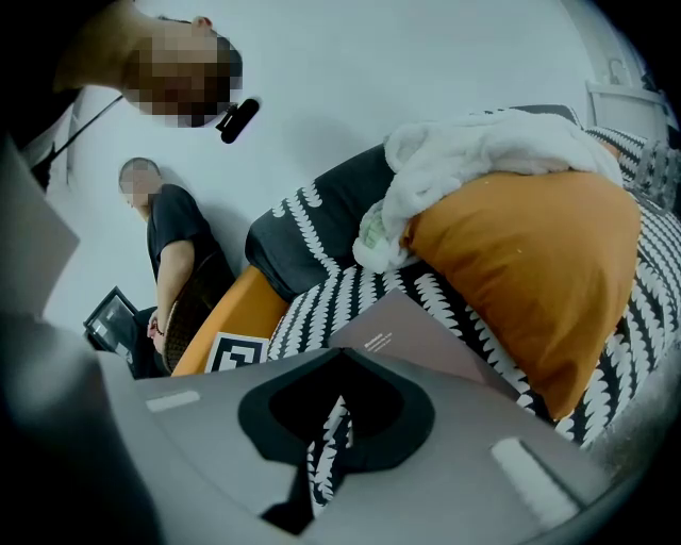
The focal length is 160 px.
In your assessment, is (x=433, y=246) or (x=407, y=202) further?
(x=407, y=202)

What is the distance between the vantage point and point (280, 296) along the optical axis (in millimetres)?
552

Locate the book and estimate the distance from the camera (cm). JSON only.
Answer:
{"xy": [426, 341], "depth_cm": 19.3}

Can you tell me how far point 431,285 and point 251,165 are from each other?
2.057 feet

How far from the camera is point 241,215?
1.777 ft

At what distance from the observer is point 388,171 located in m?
0.38

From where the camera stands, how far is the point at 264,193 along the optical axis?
0.50 metres

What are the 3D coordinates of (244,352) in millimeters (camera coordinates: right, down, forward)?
(-107, 91, 145)

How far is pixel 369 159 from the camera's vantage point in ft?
1.28

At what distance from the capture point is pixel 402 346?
0.20 m

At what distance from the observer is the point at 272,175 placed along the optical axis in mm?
463

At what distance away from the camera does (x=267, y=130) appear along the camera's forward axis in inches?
14.96

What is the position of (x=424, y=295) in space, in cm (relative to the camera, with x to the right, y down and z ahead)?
(14.5, 5.0, 27.3)

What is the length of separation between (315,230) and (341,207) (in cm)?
10.5

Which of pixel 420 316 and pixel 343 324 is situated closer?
pixel 420 316

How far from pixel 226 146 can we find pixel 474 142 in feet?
2.32

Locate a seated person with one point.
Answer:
(176,254)

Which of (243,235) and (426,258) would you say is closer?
(426,258)

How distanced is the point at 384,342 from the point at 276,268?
44.5 cm
